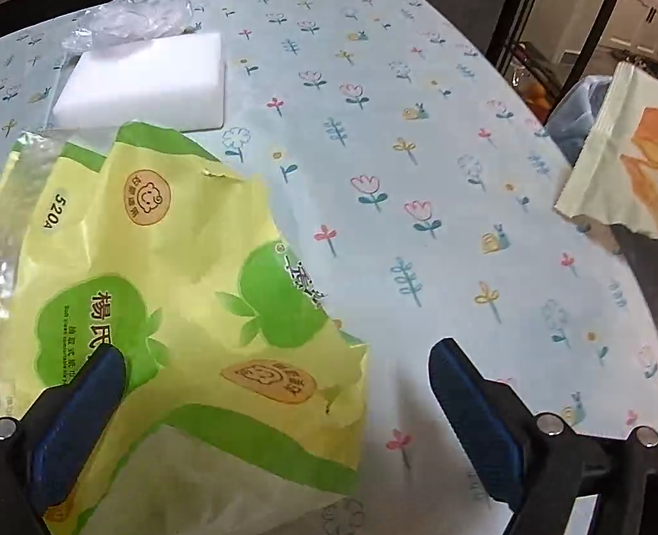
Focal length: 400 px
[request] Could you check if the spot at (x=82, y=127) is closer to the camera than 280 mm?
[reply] yep
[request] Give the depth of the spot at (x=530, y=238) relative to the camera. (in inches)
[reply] 7.9 in
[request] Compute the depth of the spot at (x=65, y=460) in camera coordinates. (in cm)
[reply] 6.4 cm
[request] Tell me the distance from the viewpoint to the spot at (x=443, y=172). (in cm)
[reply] 21.6 cm
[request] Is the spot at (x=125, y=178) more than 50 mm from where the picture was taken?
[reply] yep
